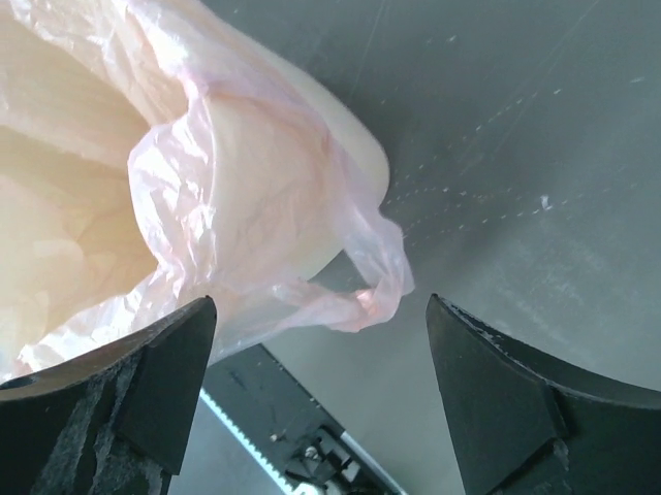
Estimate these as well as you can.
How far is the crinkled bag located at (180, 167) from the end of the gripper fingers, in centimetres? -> 7.3
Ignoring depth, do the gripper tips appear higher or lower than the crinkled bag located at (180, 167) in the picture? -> lower
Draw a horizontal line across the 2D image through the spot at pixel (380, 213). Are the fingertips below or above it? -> below
